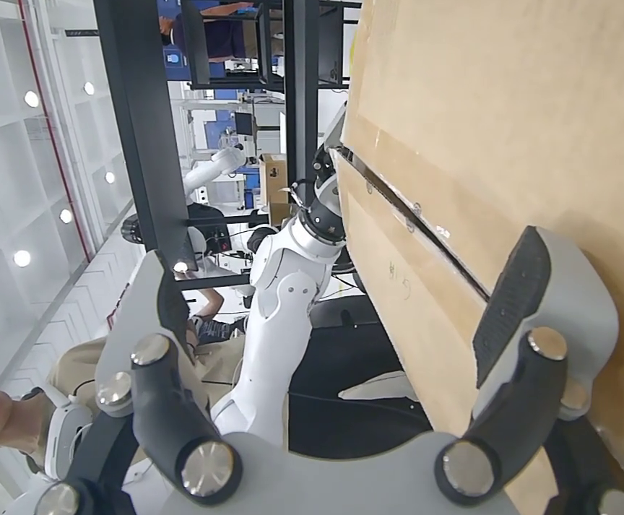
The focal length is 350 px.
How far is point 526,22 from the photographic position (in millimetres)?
93

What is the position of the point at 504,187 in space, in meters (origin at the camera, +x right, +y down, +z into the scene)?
(0.067, -0.023, 0.113)

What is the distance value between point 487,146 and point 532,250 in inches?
2.11

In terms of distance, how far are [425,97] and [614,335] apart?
0.432ft

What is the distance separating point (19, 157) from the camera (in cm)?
449.6

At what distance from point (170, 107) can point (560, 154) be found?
917 mm

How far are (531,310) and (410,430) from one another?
2.960 feet

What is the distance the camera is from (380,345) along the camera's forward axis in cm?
90.7

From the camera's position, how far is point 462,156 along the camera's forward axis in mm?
136

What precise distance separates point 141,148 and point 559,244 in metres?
0.712

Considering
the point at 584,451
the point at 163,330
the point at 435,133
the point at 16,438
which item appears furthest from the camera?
the point at 16,438

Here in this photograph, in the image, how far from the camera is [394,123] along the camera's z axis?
19.5 cm

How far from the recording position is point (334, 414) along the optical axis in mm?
842

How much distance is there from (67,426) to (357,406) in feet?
2.129

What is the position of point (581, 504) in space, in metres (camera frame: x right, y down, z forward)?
(0.049, 0.046, 0.062)

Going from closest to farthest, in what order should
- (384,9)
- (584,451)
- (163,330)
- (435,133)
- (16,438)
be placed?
(584,451)
(163,330)
(435,133)
(384,9)
(16,438)

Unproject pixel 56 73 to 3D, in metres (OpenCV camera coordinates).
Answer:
(-3.190, -2.252, 4.283)

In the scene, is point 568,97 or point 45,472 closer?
point 568,97

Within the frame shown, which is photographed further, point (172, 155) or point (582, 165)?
point (172, 155)

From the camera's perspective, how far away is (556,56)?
85mm

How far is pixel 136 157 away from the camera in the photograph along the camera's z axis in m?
0.641

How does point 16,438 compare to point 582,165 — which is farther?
point 16,438

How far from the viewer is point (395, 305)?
0.229 meters
